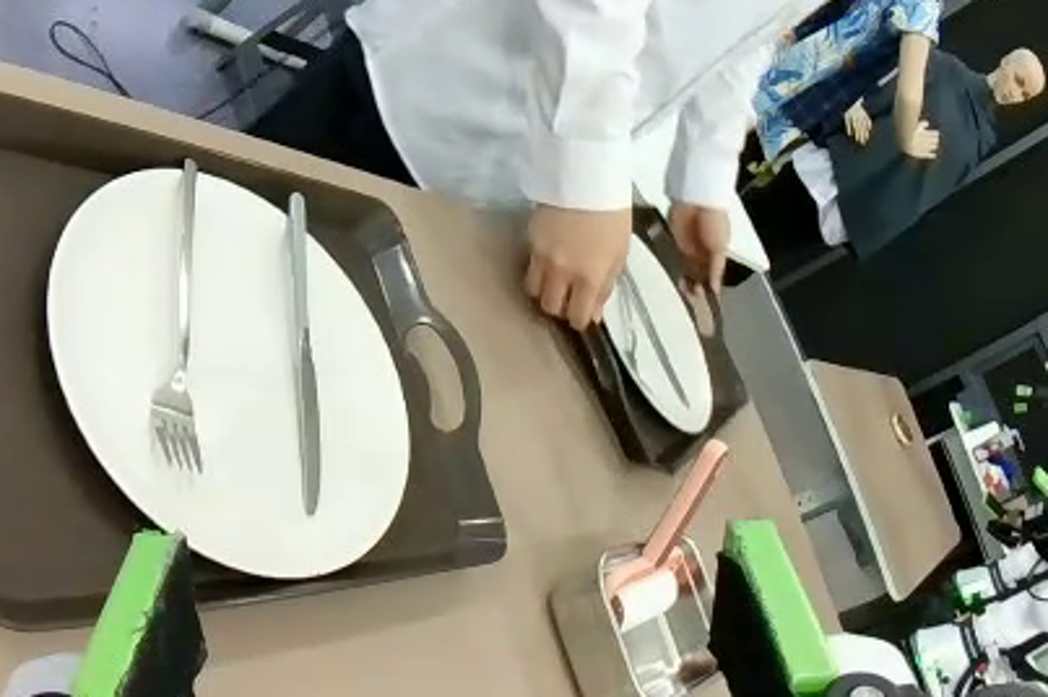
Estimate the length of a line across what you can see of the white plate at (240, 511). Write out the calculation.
True span ≈ 25.2 cm
Edge pixels: (103, 188), (351, 560)
Span in pixels = √((351 - 103)² + (560 - 188)²) = 447 px
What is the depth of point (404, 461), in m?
0.592
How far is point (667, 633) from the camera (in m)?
0.773
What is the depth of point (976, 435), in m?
3.878
